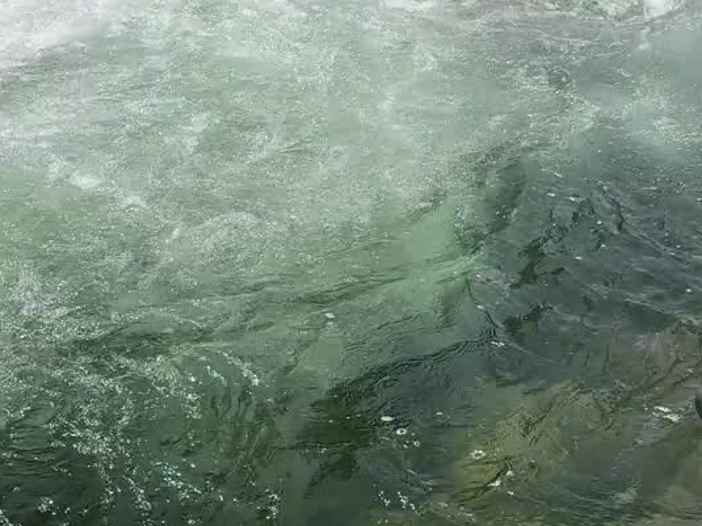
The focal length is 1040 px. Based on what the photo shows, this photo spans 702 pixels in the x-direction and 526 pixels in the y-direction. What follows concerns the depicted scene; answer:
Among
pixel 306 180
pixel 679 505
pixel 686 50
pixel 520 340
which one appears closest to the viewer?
pixel 679 505

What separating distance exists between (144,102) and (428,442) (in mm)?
3953

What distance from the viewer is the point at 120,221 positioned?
6.70 m

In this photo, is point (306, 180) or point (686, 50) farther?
point (686, 50)

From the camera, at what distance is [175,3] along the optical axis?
950cm

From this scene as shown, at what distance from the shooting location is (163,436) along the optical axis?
17.2 feet

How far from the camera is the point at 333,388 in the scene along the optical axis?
18.3ft

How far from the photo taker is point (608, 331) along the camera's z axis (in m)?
6.02

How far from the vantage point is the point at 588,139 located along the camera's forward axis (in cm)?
777

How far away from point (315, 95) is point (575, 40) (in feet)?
8.31

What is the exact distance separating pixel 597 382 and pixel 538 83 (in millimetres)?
3505

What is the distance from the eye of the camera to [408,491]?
16.3 ft

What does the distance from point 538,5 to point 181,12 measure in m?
3.24

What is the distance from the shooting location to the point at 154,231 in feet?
21.7

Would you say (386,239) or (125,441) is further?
(386,239)

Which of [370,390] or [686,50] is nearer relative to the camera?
[370,390]

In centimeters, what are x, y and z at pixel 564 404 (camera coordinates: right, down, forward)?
(114, 76, 549)

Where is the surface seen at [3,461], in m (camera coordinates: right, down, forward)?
(-1.69, 0.97, 5.05)

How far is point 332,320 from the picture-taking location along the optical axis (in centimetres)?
603

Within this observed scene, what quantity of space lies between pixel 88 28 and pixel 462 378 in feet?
17.0

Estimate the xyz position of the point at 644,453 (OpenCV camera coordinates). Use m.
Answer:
(1.49, 0.96, 5.18)

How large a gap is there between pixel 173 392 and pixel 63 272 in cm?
128

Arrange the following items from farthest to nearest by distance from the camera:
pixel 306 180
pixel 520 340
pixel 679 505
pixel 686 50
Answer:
pixel 686 50 → pixel 306 180 → pixel 520 340 → pixel 679 505
